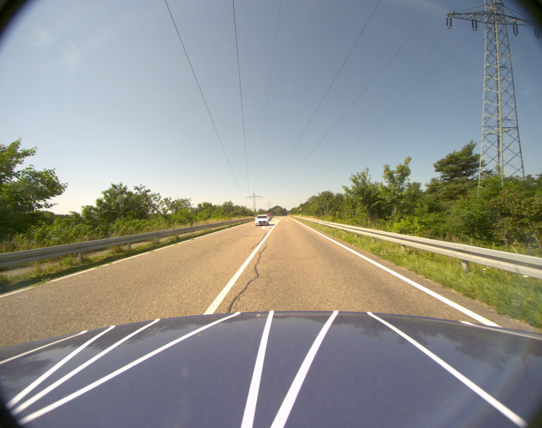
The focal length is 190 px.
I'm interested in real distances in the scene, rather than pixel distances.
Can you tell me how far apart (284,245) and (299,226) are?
44.9ft

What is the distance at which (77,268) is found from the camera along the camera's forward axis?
6075 mm

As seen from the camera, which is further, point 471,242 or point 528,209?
point 471,242

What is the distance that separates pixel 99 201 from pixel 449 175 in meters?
51.1

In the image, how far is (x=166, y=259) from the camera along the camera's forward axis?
7.48 metres

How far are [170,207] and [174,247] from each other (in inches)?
1119

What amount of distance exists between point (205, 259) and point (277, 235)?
7.76 meters

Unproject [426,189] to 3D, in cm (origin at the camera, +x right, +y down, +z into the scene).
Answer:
(2847, -481, 3498)

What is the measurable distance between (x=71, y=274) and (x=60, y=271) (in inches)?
19.0

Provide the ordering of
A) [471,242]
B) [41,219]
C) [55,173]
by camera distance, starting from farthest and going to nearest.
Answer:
1. [471,242]
2. [41,219]
3. [55,173]

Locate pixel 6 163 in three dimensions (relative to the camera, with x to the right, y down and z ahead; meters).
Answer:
(-14.14, -2.78, 10.12)

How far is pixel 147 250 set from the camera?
9.03m

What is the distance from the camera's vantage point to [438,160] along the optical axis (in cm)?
3317

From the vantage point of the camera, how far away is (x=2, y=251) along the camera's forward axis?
6594 mm

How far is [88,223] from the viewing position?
20169 mm

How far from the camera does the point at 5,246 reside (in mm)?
7796

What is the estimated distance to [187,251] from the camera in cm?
876

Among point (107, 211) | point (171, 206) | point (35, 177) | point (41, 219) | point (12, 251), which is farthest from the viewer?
point (171, 206)

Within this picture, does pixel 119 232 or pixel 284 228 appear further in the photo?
pixel 284 228

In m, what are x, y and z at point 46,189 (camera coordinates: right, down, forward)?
(-12.84, -1.50, 10.84)

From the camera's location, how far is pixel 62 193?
41.1 ft

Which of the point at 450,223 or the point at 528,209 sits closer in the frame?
the point at 528,209

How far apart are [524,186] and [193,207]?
45.0 m
